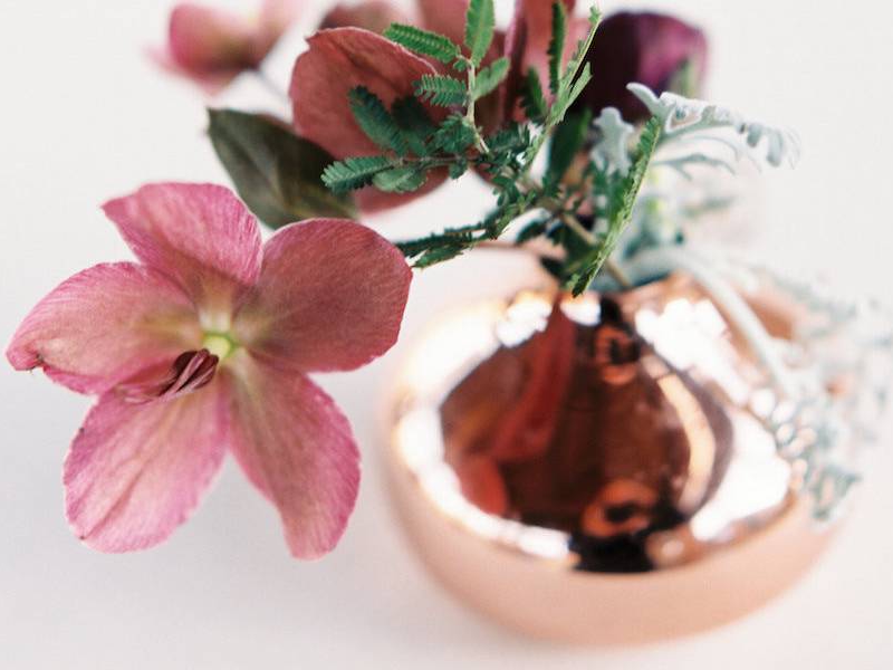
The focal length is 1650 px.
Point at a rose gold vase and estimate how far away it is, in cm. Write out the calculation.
Pixel: (612, 460)
Edges: (387, 463), (856, 437)
Span in pixels = √((856 − 387)² + (463 − 437)²) = 470 px
Physical span ≈ 10.4 cm
Depth = focal length × physical span ÷ span in pixels = 1650 × 10.4 ÷ 470 = 36.5 cm
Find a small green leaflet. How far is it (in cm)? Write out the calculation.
Pixel: (618, 208)
Edges: (578, 293), (659, 118)
Span in pixels = √((659 − 578)² + (293 − 118)²) = 193 px
Physical span ≈ 3.1 cm
Depth = focal length × physical span ÷ span in pixels = 1650 × 3.1 ÷ 193 = 26.5 cm
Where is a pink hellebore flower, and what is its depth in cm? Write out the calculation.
Pixel: (214, 362)
Edges: (67, 496), (365, 228)
Span in pixels = √((365 − 67)² + (496 − 228)²) = 401 px
Physical span ≈ 6.9 cm
Depth = focal length × physical span ÷ span in pixels = 1650 × 6.9 ÷ 401 = 28.4 cm
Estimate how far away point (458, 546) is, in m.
0.38
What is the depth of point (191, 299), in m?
0.29
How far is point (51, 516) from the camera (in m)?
0.45
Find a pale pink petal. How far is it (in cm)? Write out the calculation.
Pixel: (295, 451)
Edges: (243, 351), (333, 547)
Span in pixels = √((333 − 243)² + (547 − 351)²) = 216 px
Physical span ≈ 3.8 cm
Depth = focal length × physical span ÷ span in pixels = 1650 × 3.8 ÷ 216 = 29.0 cm
